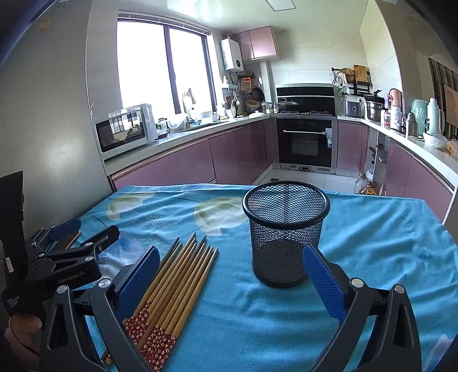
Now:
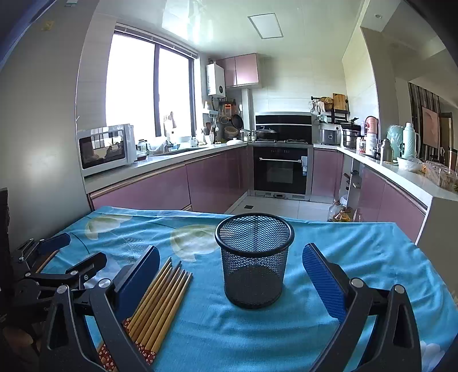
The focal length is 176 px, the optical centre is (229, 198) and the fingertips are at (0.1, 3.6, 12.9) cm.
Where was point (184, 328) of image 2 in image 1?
[208, 309]
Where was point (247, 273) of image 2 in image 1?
[276, 248]
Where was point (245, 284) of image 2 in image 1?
[275, 260]
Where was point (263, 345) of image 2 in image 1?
[292, 329]
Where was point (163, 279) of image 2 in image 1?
[187, 255]
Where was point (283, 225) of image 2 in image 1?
[317, 194]
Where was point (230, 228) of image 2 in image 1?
[258, 198]
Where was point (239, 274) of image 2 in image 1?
[269, 249]
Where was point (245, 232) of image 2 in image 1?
[275, 202]
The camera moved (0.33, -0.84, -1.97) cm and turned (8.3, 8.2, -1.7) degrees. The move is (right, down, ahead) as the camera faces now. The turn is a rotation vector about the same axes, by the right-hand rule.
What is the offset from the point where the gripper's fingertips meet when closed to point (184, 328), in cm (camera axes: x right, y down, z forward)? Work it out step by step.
Match in image 1: (208, 309)
Lens distortion: too large to triangulate
Estimated depth ≈ 16.4 cm
Right of the camera ≈ -5.5 cm
Down from the camera ≈ 15.6 cm
Offset = (right, down, depth) - fingertips = (-5.5, 15.6, 16.4) - (0.1, 3.6, 12.9) = (-5.6, 12.0, 3.5) cm
Between the fingers? no
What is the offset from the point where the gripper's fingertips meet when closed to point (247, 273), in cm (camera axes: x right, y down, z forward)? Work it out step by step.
Match in image 1: (276, 248)
Lens distortion: small
Without the rotation = (276, 248) rotated by (-8.3, -8.2, 1.7) degrees = (250, 276)
Disparity in x = 250 - 247 = 3 px, too small to triangulate
Estimated depth ≈ 17.2 cm
Right of the camera ≈ 1.8 cm
Down from the camera ≈ 7.9 cm
Offset = (right, down, depth) - fingertips = (1.8, 7.9, 17.2) - (0.1, 3.6, 12.9) = (1.7, 4.3, 4.3) cm
Between the fingers? no
